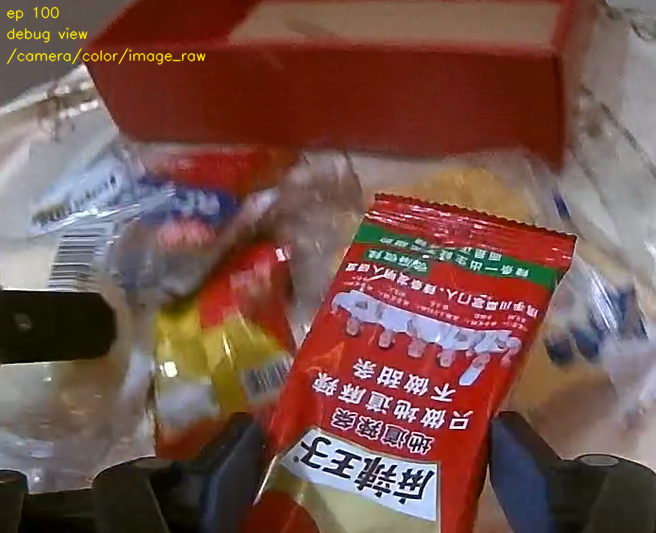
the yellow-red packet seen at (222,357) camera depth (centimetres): 29
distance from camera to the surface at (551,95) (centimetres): 30
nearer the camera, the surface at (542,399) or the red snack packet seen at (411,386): red snack packet seen at (411,386)
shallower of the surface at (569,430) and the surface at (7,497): surface at (7,497)
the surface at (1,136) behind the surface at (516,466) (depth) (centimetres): 38
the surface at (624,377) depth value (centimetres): 24
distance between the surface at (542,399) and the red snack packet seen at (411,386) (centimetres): 13
